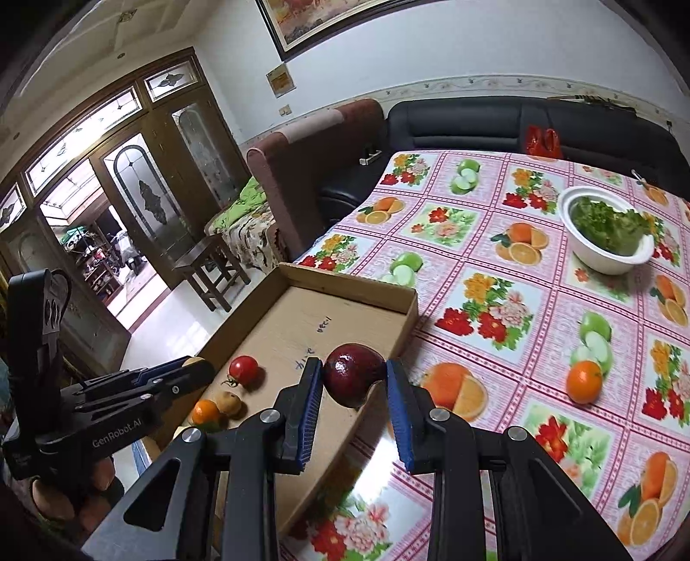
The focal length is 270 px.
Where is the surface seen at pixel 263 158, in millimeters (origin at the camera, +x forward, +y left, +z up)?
(1089, 421, 658)

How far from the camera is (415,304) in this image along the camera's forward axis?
0.825ft

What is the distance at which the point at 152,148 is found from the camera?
1867mm

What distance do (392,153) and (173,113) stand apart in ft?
8.308

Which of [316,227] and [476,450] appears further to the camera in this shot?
[316,227]

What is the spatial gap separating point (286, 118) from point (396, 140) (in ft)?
4.480

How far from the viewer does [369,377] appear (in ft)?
0.363

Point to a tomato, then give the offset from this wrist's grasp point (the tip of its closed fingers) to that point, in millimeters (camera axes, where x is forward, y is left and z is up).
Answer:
[243, 367], offset (125, 115, -37)

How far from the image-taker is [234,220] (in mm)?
1994

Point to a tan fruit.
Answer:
[229,401]

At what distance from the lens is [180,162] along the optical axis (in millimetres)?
2197

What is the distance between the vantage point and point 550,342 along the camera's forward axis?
199 millimetres

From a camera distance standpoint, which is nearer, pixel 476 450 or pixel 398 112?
pixel 476 450

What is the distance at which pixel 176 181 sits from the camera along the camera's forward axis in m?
2.245

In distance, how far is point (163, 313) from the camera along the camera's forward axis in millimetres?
2220

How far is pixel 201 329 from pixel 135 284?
3.012 m

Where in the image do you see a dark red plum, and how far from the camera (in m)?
(354, 380), 0.109 m

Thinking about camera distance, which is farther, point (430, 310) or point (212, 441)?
point (430, 310)

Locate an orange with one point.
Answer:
(583, 380)

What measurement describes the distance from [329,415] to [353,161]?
155.3cm

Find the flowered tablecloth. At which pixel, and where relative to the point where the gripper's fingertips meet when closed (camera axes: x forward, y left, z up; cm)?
(496,242), offset (18.3, -19.1, 11.0)

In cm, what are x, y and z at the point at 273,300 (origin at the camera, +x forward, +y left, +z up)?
(35.7, 10.8, -0.4)
